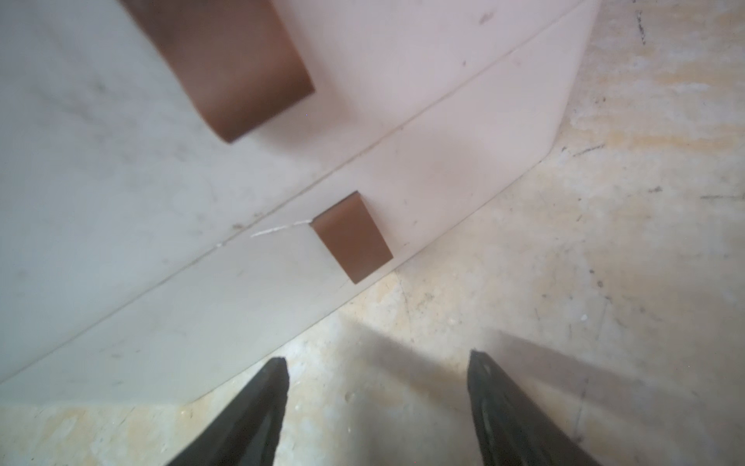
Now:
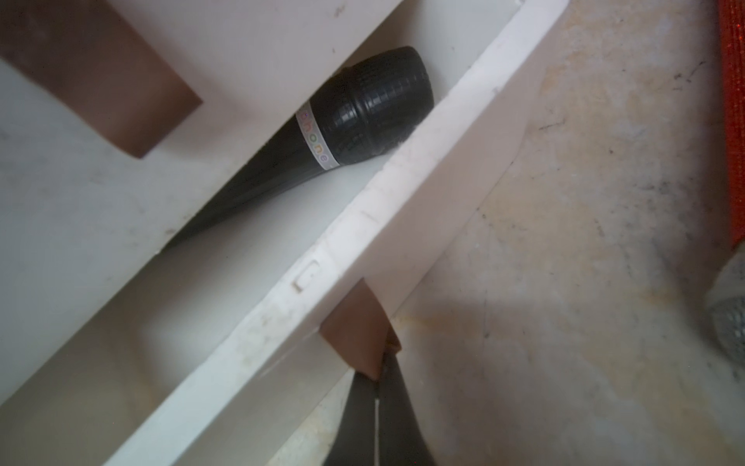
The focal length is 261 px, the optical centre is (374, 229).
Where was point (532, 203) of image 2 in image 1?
[679, 286]
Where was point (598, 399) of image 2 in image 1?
out of view
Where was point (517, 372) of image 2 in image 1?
out of view
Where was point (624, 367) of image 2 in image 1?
out of view
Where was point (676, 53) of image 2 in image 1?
out of view
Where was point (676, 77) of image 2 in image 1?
out of view
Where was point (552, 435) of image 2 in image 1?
out of view
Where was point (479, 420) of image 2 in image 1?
out of view
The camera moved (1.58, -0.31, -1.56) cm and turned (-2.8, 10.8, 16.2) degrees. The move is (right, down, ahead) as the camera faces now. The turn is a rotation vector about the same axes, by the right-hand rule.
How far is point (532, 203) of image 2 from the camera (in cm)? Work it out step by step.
In image 1: (679, 286)
Lens distortion: small
With the camera's turn undone = (679, 286) rotated by (2.8, -10.8, -16.2) degrees = (584, 198)
Disparity in x = 584 - 532 = 52 px
Pixels from centre = 584 - 374 = 210 px
Depth = (focal length * move right - pixels from centre * move ahead) / disparity = (261 * 1.58 - 210 * (-1.56)) / 52 = (412.38 - (-327.6)) / 52 = 739.98 / 52 = 14.2 cm
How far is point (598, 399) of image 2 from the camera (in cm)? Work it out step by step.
In image 1: out of view, so can't triangulate
Estimated depth ~ 10.5 cm
